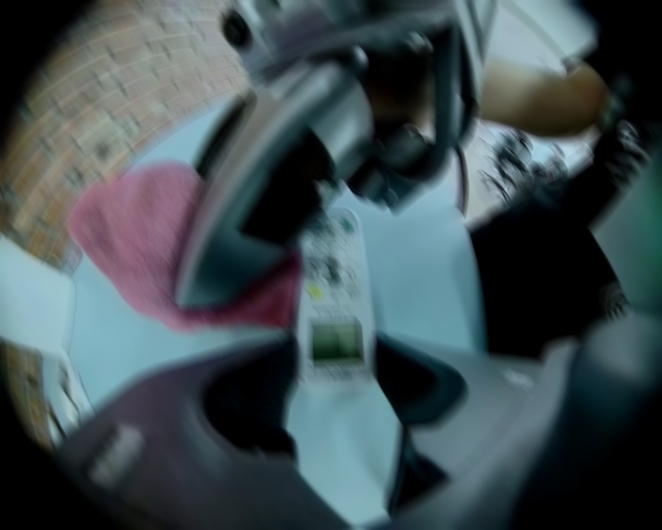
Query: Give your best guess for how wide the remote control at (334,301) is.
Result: around 3.6 centimeters
